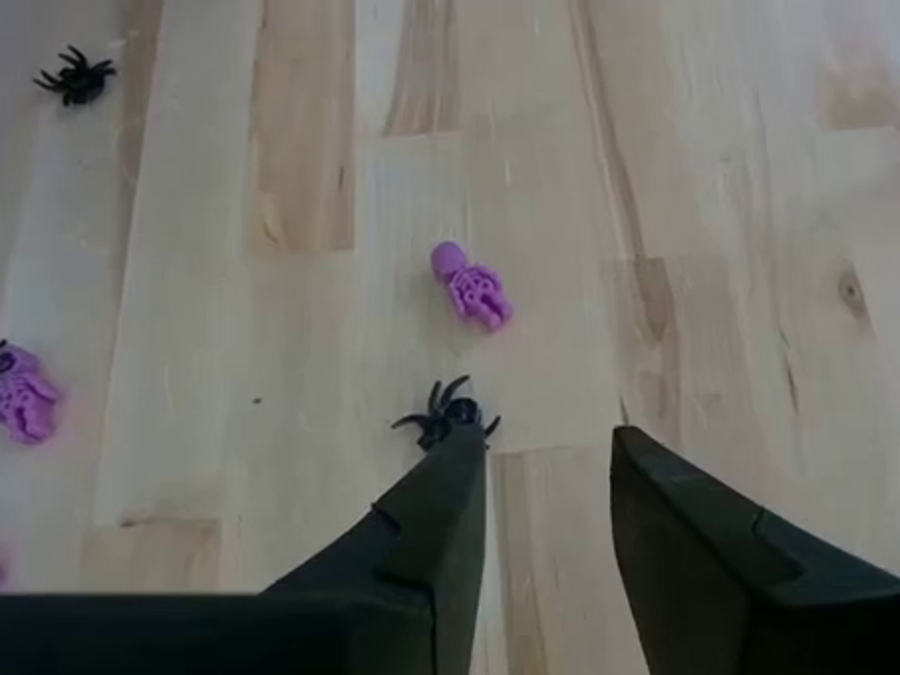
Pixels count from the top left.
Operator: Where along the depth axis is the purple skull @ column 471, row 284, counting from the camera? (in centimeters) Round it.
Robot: 22 centimeters.
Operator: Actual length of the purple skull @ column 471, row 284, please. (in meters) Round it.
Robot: 0.04 meters.
